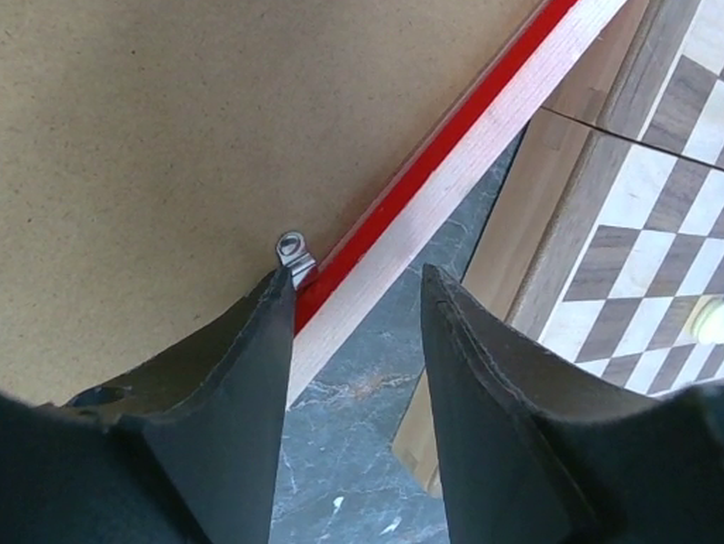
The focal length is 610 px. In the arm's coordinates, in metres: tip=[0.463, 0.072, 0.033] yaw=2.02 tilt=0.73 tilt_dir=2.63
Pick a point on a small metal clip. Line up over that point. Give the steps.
Small metal clip: pixel (295, 257)
Where the gripper would land: (340, 264)
Error right in the image ≈ -0.010 m
Error up in the image ≈ 0.003 m
Image right, in the arm's axes = (cos(yaw), sin(yaw)) = (cos(2.02), sin(2.02)) = (-0.434, 0.901)
Image up, in the arm's axes = (-sin(yaw), cos(yaw)) = (-0.901, -0.434)
Move = error right × image right + error up × image up = -0.010 × (-0.434, 0.901) + 0.003 × (-0.901, -0.434) = (0.002, -0.010) m
Target = tip + move = (0.463, 0.072) + (0.002, -0.010) = (0.465, 0.062) m
Distance to move = √(0.002² + (-0.010)²) = 0.010 m
Already lined up (within 0.02 m)? 0.010 < 0.02, so yes
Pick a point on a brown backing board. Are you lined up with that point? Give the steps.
Brown backing board: pixel (120, 69)
Where the gripper would land: (340, 264)
Error right in the image ≈ -0.043 m
Error up in the image ≈ 0.056 m
Image right, in the arm's axes = (cos(yaw), sin(yaw)) = (cos(2.02), sin(2.02)) = (-0.434, 0.901)
Image up, in the arm's axes = (-sin(yaw), cos(yaw)) = (-0.901, -0.434)
Move = error right × image right + error up × image up = -0.043 × (-0.434, 0.901) + 0.056 × (-0.901, -0.434) = (-0.032, -0.063) m
Target = tip + move = (0.463, 0.072) + (-0.032, -0.063) = (0.431, 0.009) m
Distance to move = √((-0.032)² + (-0.063)²) = 0.071 m
Lined up (within 0.02 m)? 0.071 ≥ 0.02, so no
